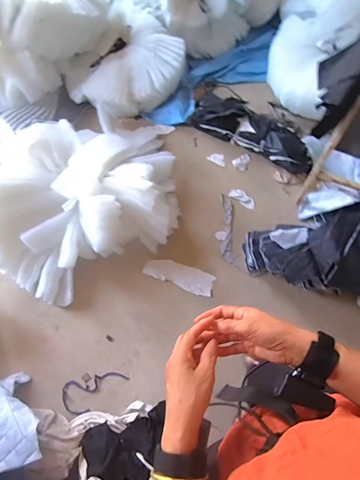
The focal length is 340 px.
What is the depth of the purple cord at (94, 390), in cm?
132.4
